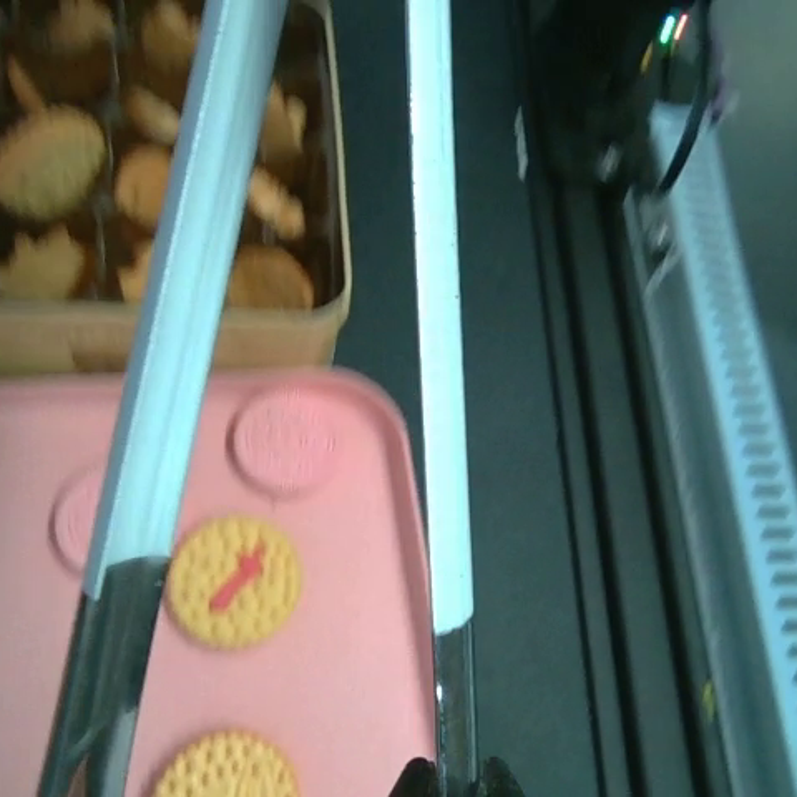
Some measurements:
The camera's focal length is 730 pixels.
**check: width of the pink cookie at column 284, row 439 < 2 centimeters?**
No

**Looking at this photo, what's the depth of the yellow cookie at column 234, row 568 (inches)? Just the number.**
10.5

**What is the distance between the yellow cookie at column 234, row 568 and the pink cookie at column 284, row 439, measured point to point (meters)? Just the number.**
0.055

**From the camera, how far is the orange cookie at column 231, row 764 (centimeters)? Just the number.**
24.0

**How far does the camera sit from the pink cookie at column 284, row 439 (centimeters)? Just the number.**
29.4

